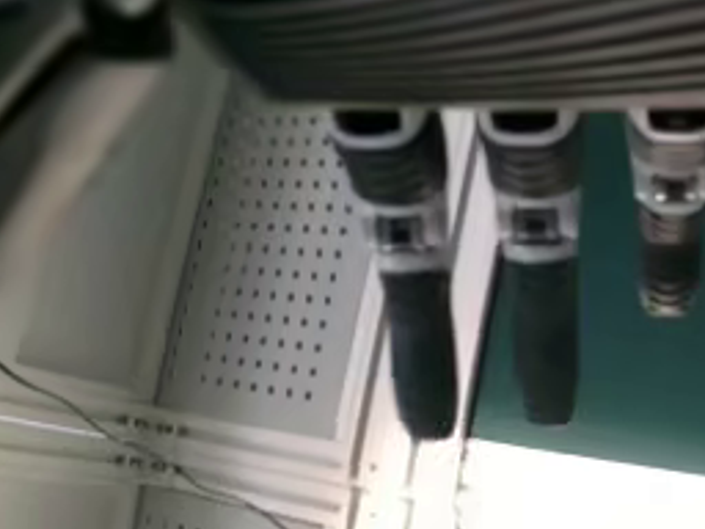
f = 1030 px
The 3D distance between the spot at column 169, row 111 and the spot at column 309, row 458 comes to 392mm.
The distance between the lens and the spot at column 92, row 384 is 1022mm.
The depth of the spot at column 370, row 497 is 900mm.
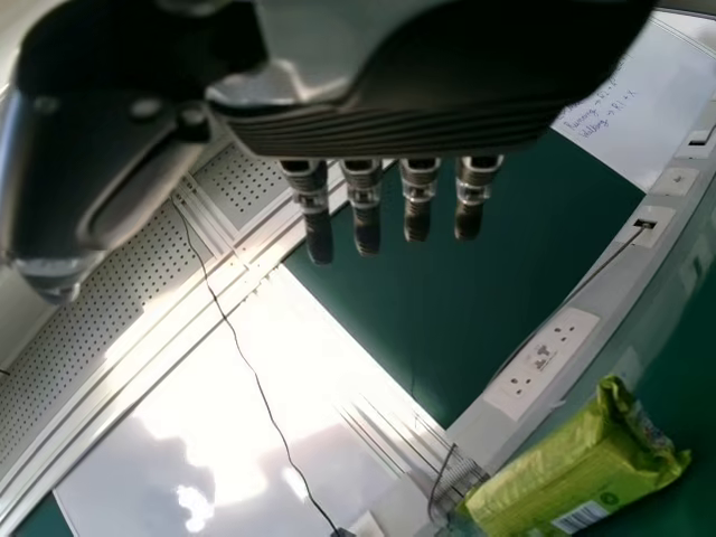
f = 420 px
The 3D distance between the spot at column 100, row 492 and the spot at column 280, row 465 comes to 427mm.
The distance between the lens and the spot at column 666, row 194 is 712mm.
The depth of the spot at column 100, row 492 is 687mm.
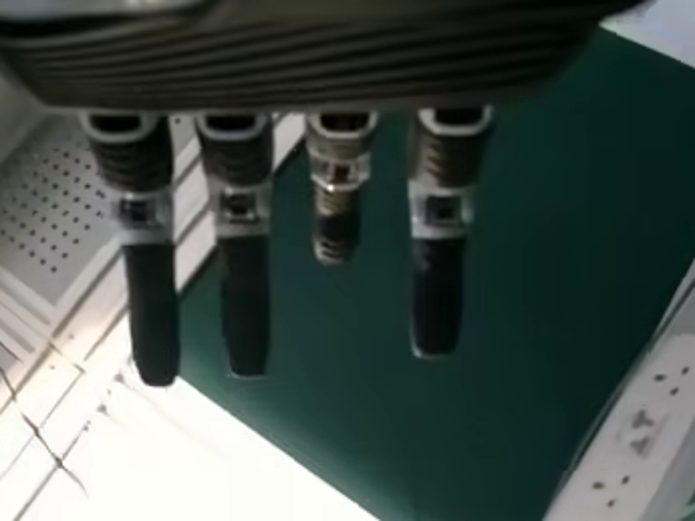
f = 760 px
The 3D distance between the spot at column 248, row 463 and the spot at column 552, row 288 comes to 359mm.
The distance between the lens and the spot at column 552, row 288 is 763mm.
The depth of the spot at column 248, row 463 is 750mm.
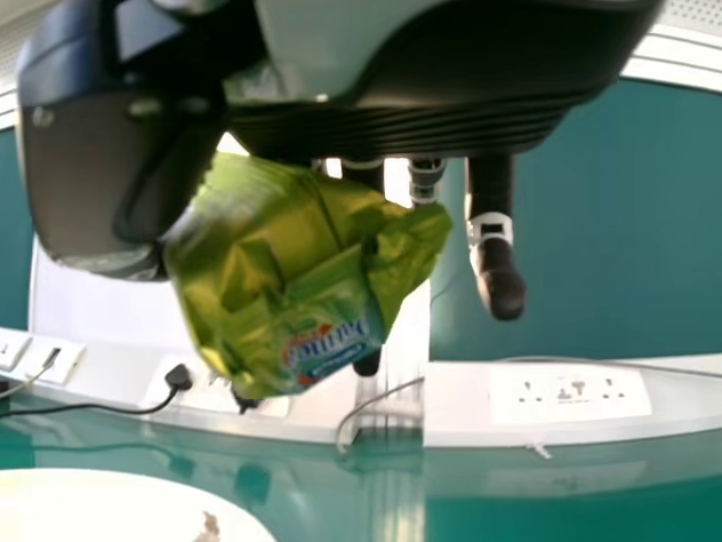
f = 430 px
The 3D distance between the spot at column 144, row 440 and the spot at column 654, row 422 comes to 644mm.
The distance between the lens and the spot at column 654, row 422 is 447mm.
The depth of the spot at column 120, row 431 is 500mm.
